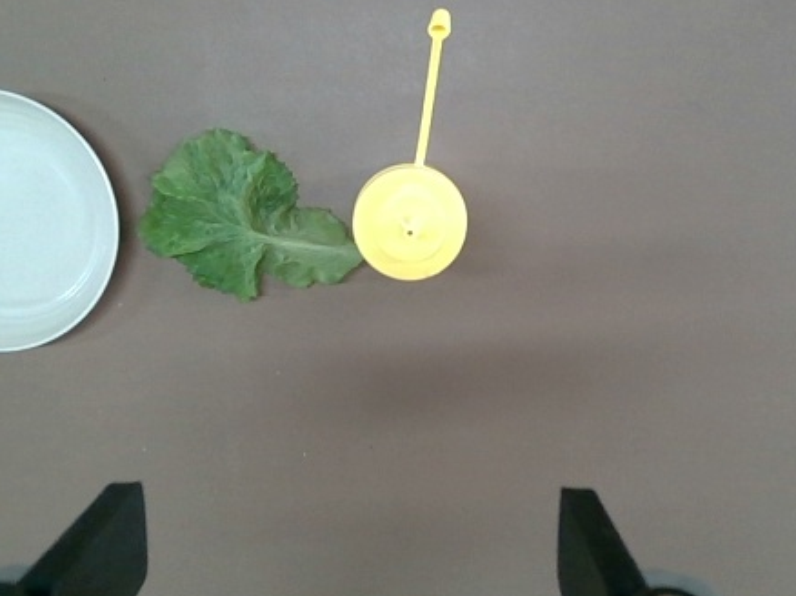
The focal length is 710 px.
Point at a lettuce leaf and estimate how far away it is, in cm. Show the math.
Pixel: (226, 217)
Edge pixels: (163, 169), (330, 282)
Span in the image = sqrt((330 - 163)**2 + (282 - 169)**2) = 202 px
True span ~ 15.3 cm
Distance = focal length * true span / span in the image = 710 * 15.3 / 202 = 53.8 cm
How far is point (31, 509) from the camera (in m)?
0.581
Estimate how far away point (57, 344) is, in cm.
55.9
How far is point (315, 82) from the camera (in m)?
0.527
